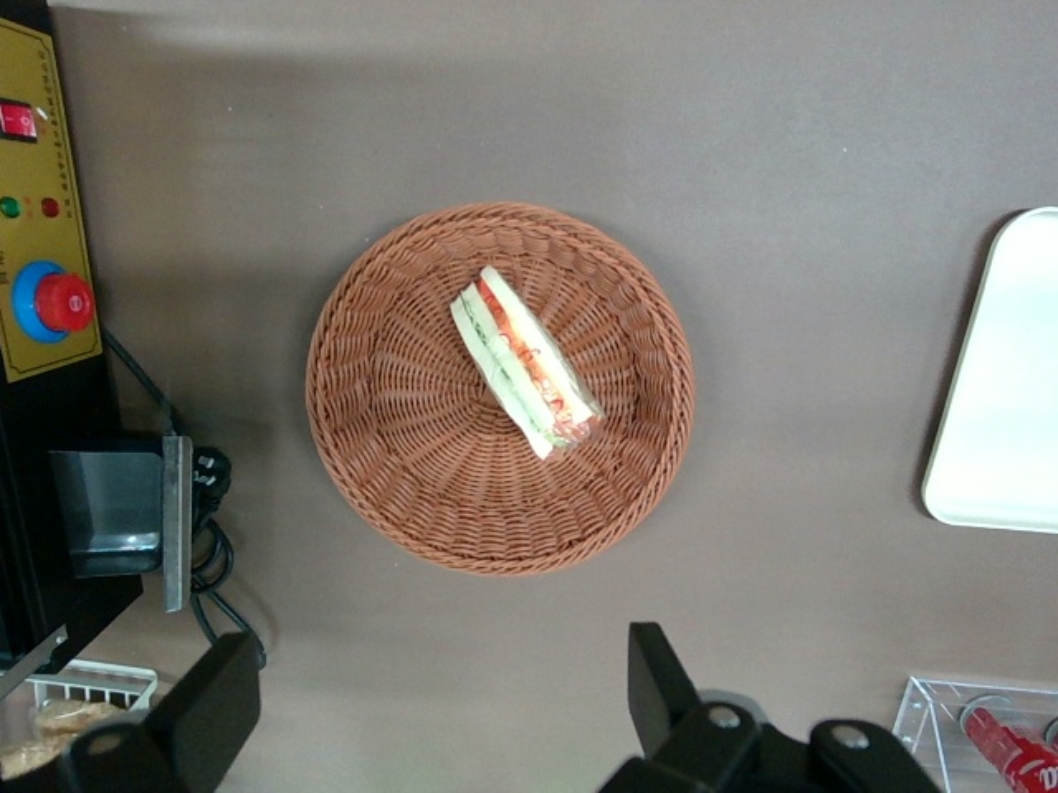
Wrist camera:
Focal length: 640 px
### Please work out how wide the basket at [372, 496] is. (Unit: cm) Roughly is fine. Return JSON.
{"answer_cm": 29}

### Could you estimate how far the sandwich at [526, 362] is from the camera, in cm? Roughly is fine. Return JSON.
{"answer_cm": 43}

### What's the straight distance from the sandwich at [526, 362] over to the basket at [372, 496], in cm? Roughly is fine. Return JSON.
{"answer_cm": 18}

